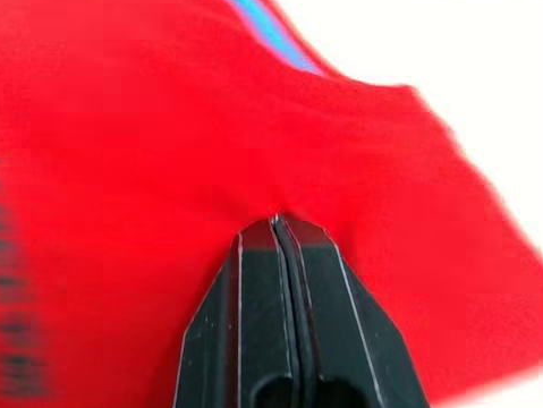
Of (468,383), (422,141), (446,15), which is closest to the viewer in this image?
(468,383)

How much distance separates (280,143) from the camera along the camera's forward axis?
112 mm

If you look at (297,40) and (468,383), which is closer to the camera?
(468,383)

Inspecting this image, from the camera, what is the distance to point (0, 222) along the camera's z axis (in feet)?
0.27

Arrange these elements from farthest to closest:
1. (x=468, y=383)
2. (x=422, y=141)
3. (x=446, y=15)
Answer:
1. (x=446, y=15)
2. (x=422, y=141)
3. (x=468, y=383)

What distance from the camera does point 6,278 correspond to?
0.252 ft

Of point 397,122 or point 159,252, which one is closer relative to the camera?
point 159,252

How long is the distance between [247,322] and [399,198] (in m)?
0.06

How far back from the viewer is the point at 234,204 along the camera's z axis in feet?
0.33

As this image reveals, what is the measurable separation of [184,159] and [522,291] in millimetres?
82

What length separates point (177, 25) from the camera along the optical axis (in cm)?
12.7

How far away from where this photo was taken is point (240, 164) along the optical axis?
107 millimetres

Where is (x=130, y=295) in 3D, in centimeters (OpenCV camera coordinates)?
(-2.6, 1.7, 8.2)

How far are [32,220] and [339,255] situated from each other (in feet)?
0.20

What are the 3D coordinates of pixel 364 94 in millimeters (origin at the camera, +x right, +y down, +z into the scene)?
(27, -32, 129)

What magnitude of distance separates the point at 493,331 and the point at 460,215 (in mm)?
28

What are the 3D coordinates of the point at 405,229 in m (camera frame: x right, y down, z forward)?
(0.031, 0.006, 0.105)

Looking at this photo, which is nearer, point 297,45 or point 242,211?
point 242,211

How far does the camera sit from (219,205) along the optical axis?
0.10 m

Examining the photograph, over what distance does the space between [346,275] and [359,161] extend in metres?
0.05

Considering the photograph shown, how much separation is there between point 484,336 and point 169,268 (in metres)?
0.07

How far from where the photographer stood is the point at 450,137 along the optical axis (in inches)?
5.02

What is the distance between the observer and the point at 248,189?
4.06 inches
